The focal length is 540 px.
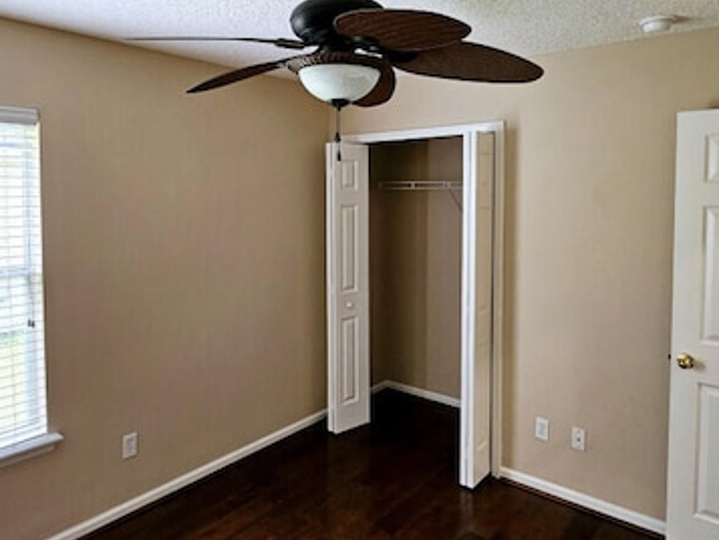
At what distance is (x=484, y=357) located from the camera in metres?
3.18

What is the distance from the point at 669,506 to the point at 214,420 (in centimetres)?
237

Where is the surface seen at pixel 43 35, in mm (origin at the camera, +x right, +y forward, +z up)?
(-1424, 2286, 1059)

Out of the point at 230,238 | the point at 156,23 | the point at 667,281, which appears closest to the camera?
the point at 156,23

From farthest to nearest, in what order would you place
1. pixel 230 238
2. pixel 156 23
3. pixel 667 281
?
pixel 230 238 > pixel 667 281 > pixel 156 23

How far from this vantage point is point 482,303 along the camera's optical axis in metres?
3.11

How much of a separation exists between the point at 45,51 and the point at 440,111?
2141 millimetres

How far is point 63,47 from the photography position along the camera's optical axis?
2.36m

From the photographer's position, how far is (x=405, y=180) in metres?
4.41

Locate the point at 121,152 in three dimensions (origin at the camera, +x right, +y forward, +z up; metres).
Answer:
(-1.20, 2.64, 0.60)

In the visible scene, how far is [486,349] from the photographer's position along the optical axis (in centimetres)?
319

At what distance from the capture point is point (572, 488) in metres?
3.11

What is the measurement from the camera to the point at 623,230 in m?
2.76

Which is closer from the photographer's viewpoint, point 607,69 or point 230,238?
point 607,69

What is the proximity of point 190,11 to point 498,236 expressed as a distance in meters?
1.99

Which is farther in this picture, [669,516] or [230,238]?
[230,238]

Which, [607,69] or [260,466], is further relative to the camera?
[260,466]

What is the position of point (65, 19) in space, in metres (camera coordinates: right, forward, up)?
(-1.27, 2.19, 1.09)

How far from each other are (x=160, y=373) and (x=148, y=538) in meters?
0.77

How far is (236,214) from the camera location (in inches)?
129

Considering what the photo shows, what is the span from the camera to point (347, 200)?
3.65 meters

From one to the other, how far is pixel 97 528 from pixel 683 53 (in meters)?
3.60

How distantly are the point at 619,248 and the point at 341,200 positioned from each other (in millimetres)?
1686
